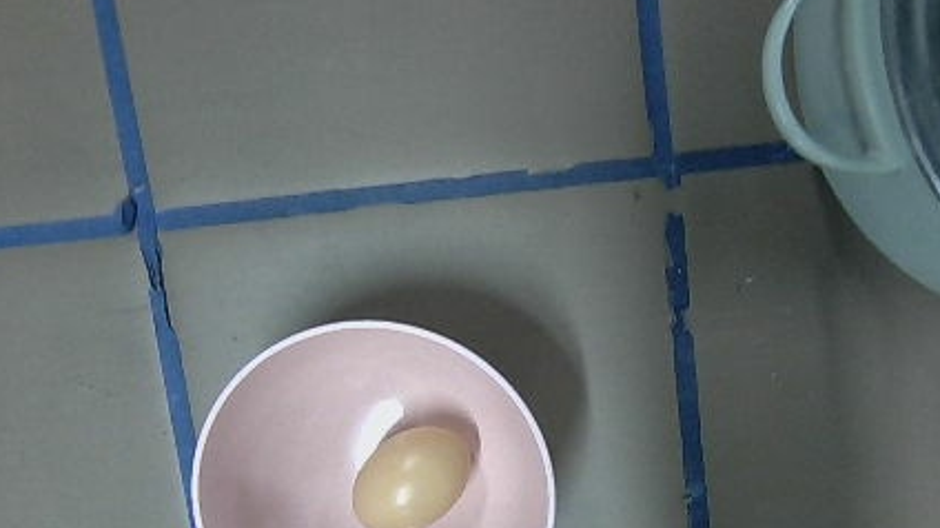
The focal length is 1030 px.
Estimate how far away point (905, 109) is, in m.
0.33
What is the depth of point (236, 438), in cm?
44.2
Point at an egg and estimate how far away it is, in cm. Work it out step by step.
Pixel: (411, 480)
Endpoints: (355, 480), (466, 480)
Size in pixels = 466 − 355 = 111 px
Physical size ≈ 4.9 cm
Distance from the camera = focal length × physical size / size in pixels = 1030 × 4.9 / 111 = 45.5 cm
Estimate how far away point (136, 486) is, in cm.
49.3
